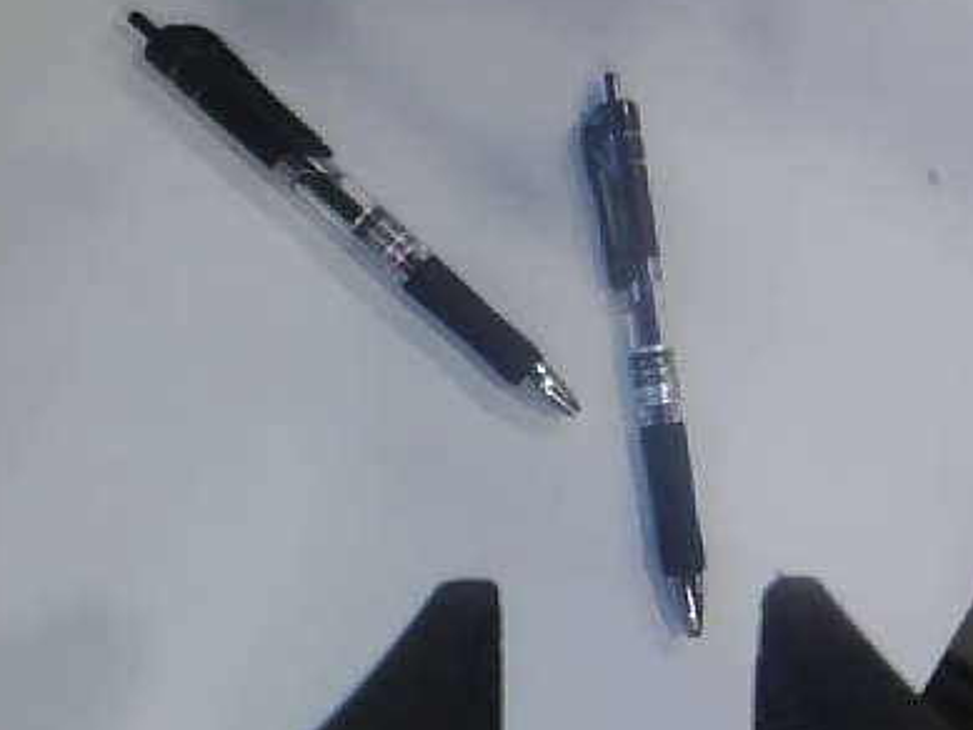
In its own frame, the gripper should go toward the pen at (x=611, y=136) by 3 millimeters to the left and 8 millimeters up.
